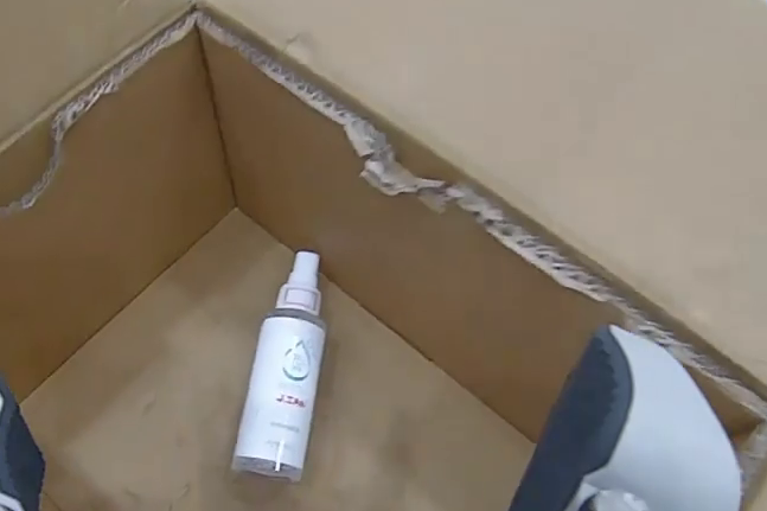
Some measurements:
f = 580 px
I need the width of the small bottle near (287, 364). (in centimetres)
~3.6 cm.
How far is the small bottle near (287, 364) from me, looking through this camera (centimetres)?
~31.4 cm.
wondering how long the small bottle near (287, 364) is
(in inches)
~5.1 in.
